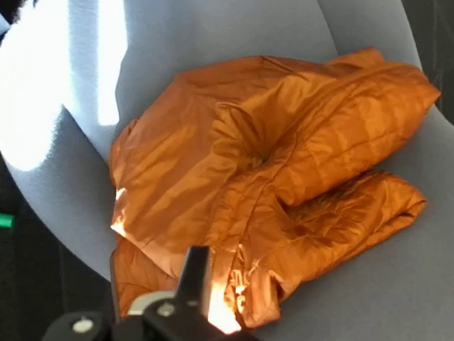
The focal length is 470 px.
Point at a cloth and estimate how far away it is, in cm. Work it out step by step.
Pixel: (215, 167)
Edge pixels: (113, 203), (407, 183)
Size in pixels = sqrt((407 - 113)**2 + (203 - 183)**2) = 295 px
Physical size ~ 40.7 cm
Depth = focal length * physical size / size in pixels = 470 * 40.7 / 295 = 64.8 cm
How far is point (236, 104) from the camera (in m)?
0.646
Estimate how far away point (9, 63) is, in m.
0.697
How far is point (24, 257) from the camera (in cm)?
111.6
